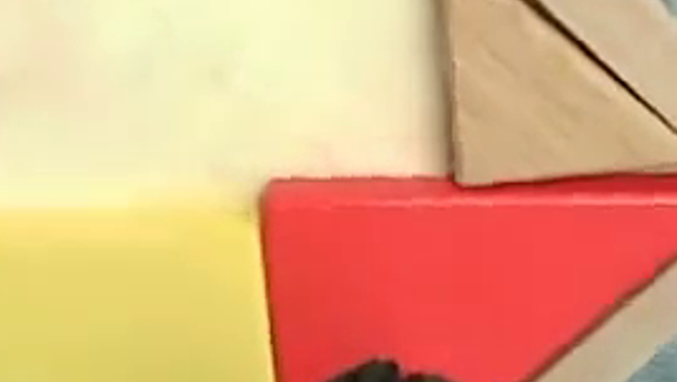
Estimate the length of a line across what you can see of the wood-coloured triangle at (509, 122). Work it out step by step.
Real span ≈ 2.4 cm
Edge pixels: (460, 180), (575, 46)
Span in pixels = √((575 − 460)² + (180 − 46)²) = 177 px
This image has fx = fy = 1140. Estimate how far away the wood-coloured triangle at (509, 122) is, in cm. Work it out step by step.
Depth = focal length × real span / span in pixels = 1140 × 2.4 / 177 = 15.5 cm
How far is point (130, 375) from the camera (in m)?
0.172
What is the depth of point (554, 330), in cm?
16.7
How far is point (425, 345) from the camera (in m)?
0.168
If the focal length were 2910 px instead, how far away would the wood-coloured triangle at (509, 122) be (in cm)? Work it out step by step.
Depth = focal length × real span / span in pixels = 2910 × 2.4 / 177 = 39.5 cm
